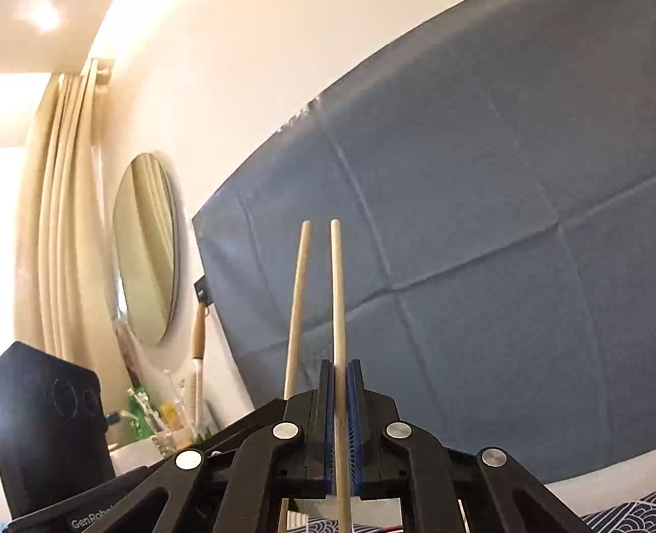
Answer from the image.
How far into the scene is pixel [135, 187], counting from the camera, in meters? 0.800 m
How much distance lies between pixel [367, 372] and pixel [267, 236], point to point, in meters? 0.258 m
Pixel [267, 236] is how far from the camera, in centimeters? 48.9 cm
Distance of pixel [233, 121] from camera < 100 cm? Yep
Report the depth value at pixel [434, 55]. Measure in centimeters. 30.2 cm
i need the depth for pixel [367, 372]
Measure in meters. 0.393 m
